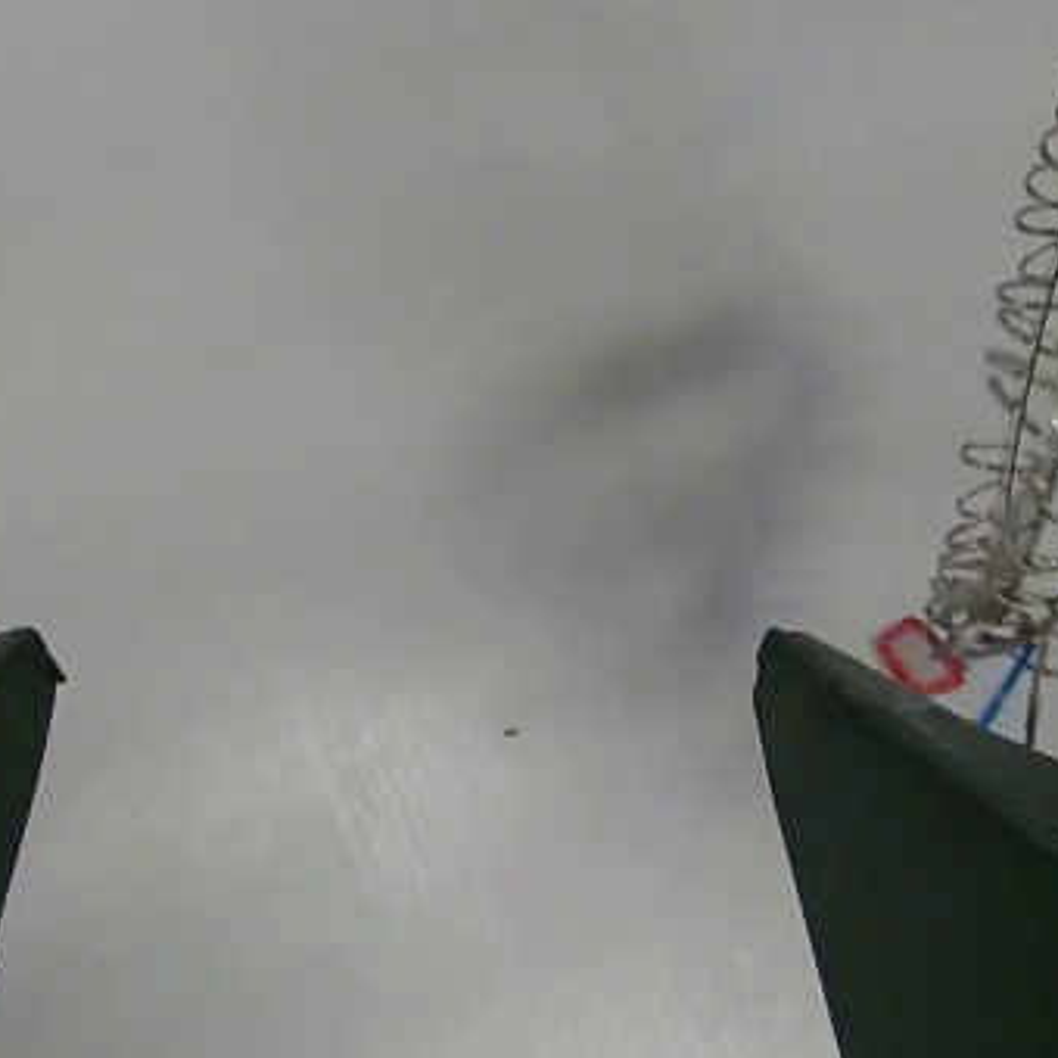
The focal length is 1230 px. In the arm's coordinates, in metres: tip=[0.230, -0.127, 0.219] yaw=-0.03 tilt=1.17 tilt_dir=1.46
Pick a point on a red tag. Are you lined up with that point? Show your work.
Red tag: at (913, 651)
Where the gripper would land if lowered straight down: (268, 772)
Gap right in the image ≈ 0.209 m
Gap up in the image ≈ 0.041 m
Image right, in the arm's axes = (cos(yaw), sin(yaw)) = (cos(-0.03), sin(-0.03)) = (1.000, -0.030)
Image up, in the arm's axes = (-sin(yaw), cos(yaw)) = (0.030, 1.000)
Move = gap right · image right + gap up · image up = 0.209 · (1.000, -0.030) + 0.041 · (0.030, 1.000) = (0.210, 0.035) m
Goal = tip + move = (0.230, -0.127) + (0.210, 0.035) = (0.440, -0.092) m
Length of the move = √(0.210² + 0.035²) = 0.213 m
Lined up (within 0.02 m)? 0.213 ≥ 0.02, so no
